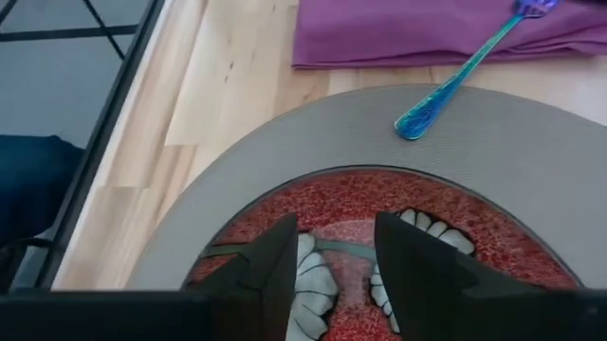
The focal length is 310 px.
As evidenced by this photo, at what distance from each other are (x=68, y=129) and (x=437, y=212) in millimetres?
1622

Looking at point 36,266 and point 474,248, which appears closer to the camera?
point 474,248

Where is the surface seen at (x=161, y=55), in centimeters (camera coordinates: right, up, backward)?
(-13.8, 11.3, -29.3)

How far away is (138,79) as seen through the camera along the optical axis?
0.284 metres

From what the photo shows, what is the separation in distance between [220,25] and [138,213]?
0.635ft

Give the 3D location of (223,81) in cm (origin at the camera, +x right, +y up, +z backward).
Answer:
(-7.1, 7.9, -26.6)

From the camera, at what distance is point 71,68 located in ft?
4.894

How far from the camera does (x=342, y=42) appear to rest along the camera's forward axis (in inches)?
9.92

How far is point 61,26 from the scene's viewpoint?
1638 mm

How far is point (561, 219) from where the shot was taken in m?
0.179

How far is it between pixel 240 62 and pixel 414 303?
0.826 ft

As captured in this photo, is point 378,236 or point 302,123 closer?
point 378,236

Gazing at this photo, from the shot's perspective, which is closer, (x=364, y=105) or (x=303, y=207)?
(x=303, y=207)

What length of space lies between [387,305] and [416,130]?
0.119 metres

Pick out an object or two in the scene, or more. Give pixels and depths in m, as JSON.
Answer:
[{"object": "red patterned plate", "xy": [360, 193], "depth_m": 0.184}]

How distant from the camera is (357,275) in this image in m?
0.173

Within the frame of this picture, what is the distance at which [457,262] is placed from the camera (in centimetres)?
6.8

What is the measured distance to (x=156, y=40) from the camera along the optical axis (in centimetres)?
30.3
